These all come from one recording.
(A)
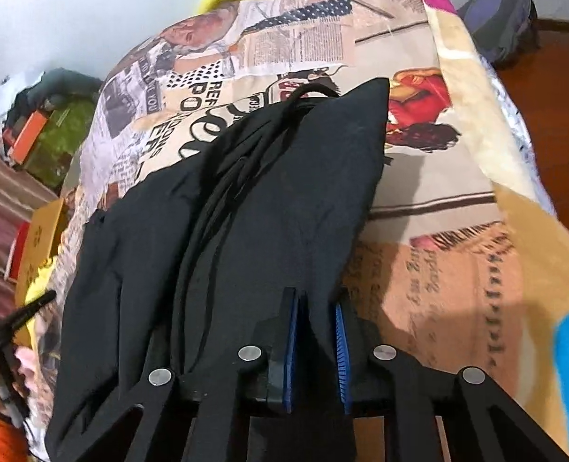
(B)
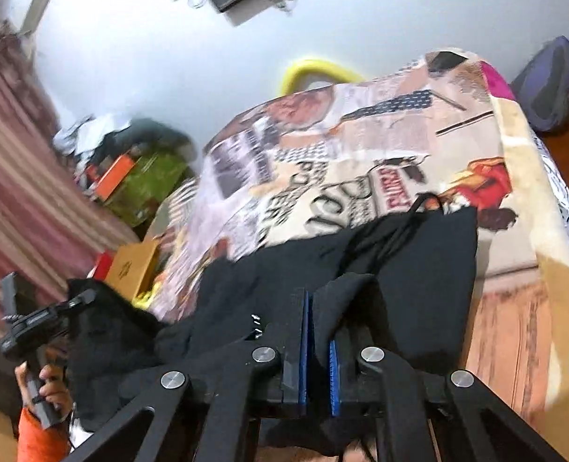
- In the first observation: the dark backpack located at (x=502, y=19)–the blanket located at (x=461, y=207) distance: 111.5 cm.
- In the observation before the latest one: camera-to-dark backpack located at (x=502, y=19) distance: 61.9 cm.
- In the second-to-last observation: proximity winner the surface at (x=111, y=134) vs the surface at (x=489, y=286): The surface at (x=489, y=286).
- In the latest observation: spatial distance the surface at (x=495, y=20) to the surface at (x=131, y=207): 219.0 cm.
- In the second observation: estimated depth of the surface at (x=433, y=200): 39.2 cm.
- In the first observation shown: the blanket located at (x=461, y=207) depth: 17.2 cm.
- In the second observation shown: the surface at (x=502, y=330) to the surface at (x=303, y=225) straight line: 28.9 cm.
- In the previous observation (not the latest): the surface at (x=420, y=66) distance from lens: 32.8 cm.
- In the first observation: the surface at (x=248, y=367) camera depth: 7.4 cm.
